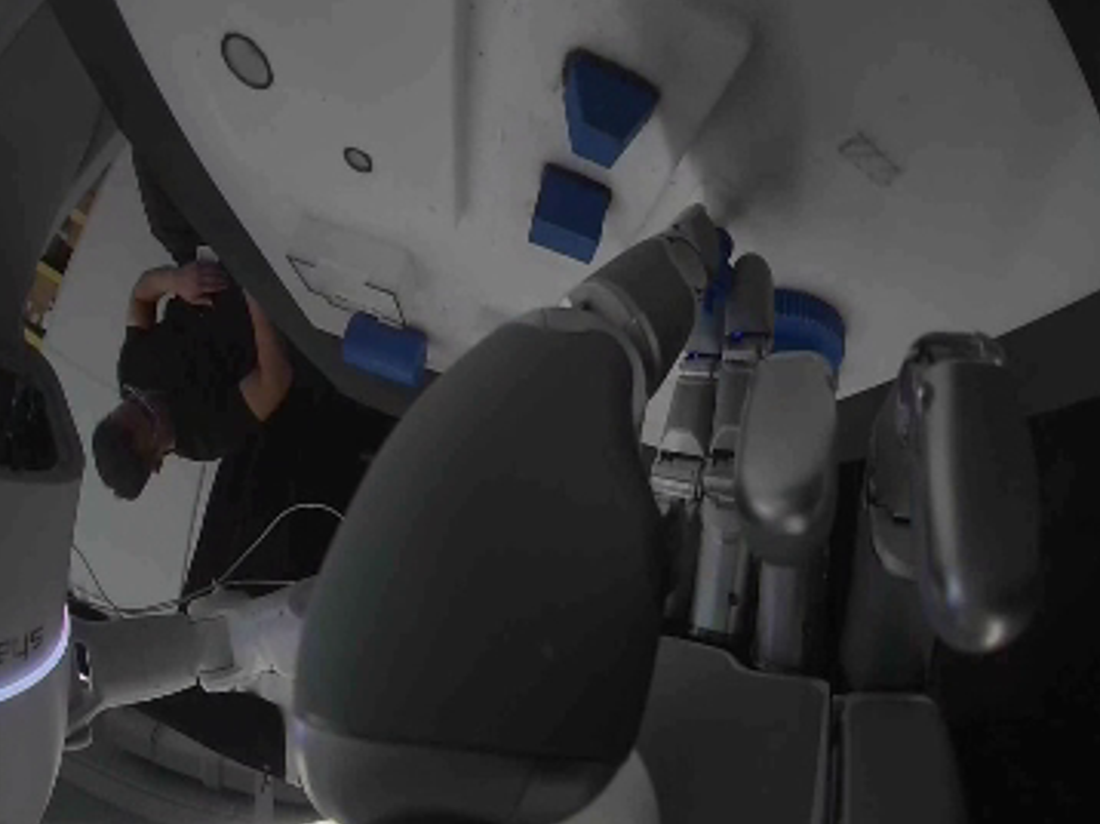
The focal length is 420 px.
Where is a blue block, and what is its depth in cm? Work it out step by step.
Location: (609, 103)
Edge pixels: (575, 153), (619, 65)
Span in the image = √((619 - 575)² + (153 - 65)²) = 98 px
True span ≈ 2.2 cm
Depth = focal length · true span / span in the image = 420 · 2.2 / 98 = 9.4 cm
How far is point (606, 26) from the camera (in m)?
0.082
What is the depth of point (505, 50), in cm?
10.0
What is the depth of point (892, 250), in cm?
12.7
